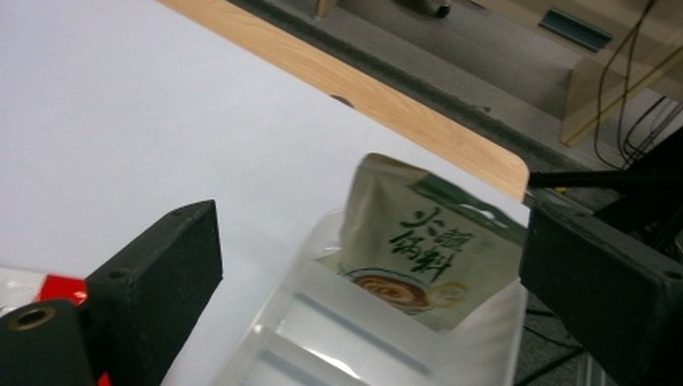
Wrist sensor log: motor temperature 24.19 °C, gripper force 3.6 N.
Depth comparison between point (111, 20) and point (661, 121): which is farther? point (661, 121)
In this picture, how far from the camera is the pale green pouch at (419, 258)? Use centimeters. 23.4
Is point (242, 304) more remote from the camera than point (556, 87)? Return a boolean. False
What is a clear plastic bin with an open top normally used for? It is used for holding and organising small items.
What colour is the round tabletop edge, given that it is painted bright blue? It isn't blue; it's light wood-coloured.
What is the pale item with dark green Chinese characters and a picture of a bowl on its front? It is a packet of hot pot dipping sauce.
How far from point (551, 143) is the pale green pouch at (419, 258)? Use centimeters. 141.4
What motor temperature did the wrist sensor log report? 24.19 °C
